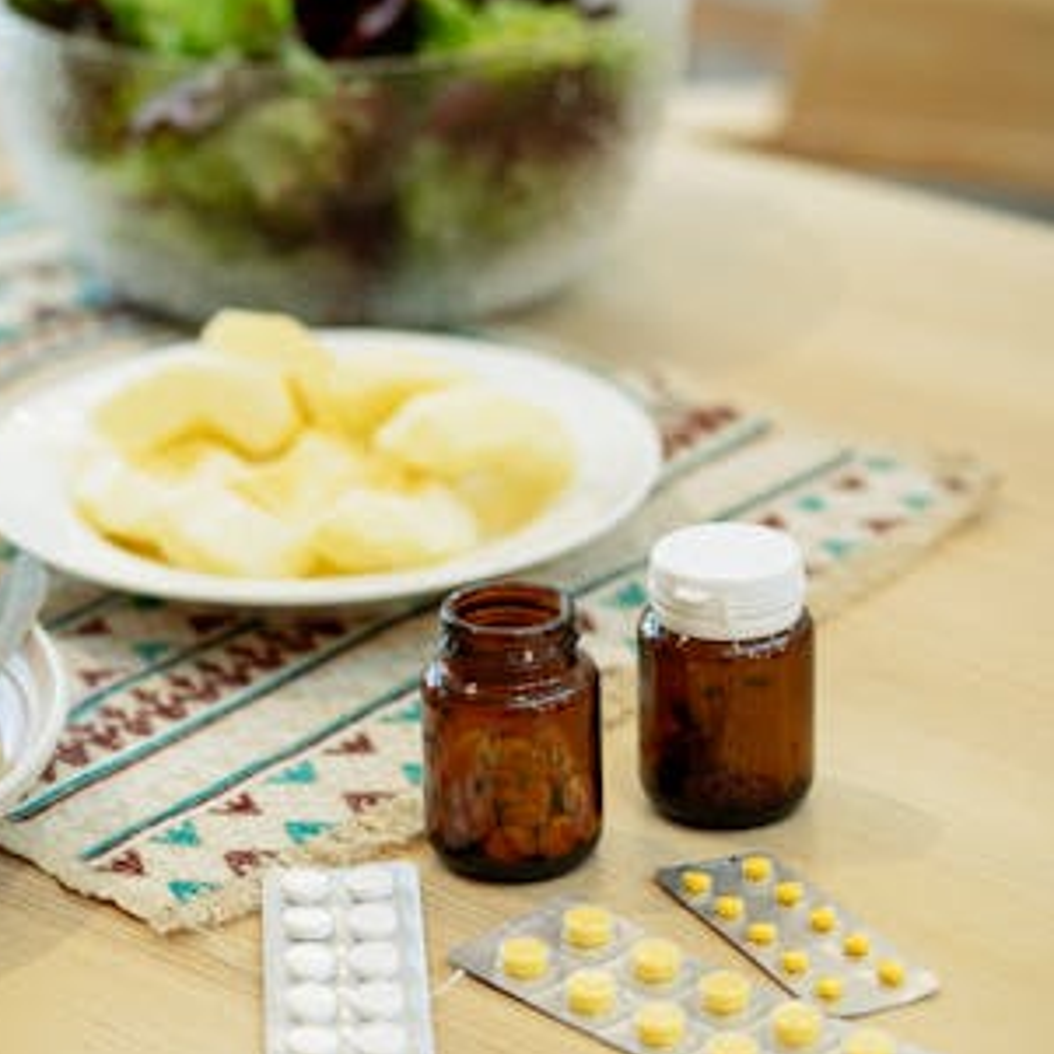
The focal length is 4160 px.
Estimate the distance between the camera and the blister pack at column 698, row 1017. A rough figure will do. Maybe 97 cm.
Which object has the greater depth, point column 614, row 145 or point column 604, row 824? It would be point column 614, row 145.
how much farther is point column 803, row 246 compared to point column 243, row 957
A rough figure will do. That's about 45 cm.
Estimate the camera's range to the amber pill bottle at column 726, row 677. A rough figure will do. 103 cm, roughly.
Using depth, how far is the amber pill bottle at column 726, row 677 from point column 803, row 246? A rough figure will do. I'd say 47 cm.
